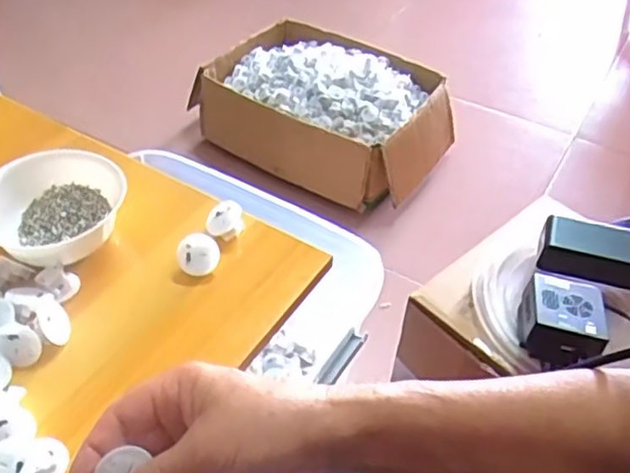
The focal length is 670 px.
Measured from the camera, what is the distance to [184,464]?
34.8 cm

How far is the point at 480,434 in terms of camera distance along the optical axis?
37.5 centimetres

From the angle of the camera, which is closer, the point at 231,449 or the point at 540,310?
the point at 231,449

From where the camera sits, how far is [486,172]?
1.371 metres

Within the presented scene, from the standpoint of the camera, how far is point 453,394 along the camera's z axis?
0.385m

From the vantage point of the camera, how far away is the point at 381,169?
1.188 m

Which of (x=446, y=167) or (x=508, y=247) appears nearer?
(x=508, y=247)

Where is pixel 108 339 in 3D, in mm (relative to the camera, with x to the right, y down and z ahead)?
(-153, 76, 494)

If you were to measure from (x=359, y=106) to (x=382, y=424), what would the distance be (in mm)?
915

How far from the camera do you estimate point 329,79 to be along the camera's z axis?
124.6 centimetres

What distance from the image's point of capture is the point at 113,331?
0.499 metres

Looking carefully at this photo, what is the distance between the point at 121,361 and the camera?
482 mm

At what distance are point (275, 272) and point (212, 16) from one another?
1.322 m

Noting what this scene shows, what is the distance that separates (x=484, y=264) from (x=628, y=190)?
63.2 centimetres

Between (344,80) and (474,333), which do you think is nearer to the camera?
(474,333)

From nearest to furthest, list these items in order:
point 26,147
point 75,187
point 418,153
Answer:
point 75,187, point 26,147, point 418,153

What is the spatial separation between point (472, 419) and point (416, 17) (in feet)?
5.124

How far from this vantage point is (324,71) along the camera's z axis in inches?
49.50

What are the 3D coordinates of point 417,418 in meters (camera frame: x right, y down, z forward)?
(0.056, 0.100, 0.373)

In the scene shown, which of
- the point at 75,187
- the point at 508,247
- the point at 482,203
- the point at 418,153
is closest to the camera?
the point at 75,187

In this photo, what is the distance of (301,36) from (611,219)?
705mm

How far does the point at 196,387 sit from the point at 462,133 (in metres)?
1.064

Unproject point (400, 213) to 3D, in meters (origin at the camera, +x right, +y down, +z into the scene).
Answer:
(0.160, -0.043, 1.269)
